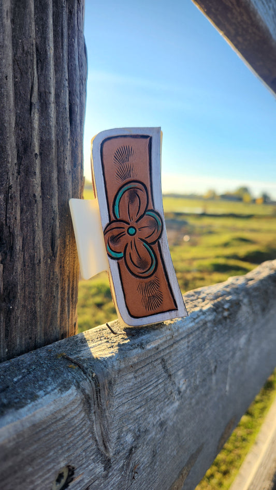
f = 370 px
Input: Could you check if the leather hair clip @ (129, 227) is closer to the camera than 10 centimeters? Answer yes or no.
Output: No
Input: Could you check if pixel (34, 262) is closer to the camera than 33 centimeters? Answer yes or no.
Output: Yes
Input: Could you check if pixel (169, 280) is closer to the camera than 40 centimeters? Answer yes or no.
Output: Yes
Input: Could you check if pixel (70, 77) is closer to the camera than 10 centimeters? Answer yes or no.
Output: No
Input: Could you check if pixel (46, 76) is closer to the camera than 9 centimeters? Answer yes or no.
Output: No
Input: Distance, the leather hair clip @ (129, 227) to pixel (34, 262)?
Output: 51 millimeters
